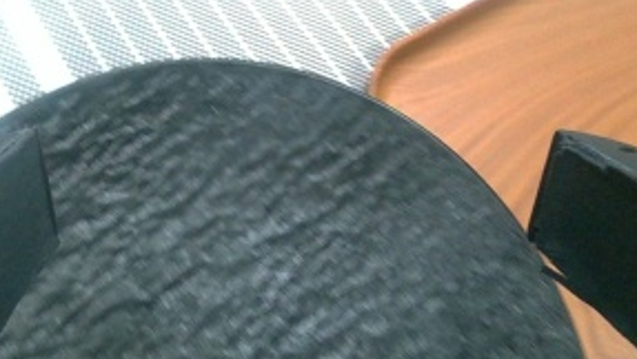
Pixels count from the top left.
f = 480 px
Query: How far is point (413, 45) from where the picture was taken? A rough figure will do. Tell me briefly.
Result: Maybe 19 centimeters.
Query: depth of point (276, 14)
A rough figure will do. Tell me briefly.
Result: Roughly 20 centimeters from the viewpoint.
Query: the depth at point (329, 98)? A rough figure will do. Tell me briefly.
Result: 16 centimeters.
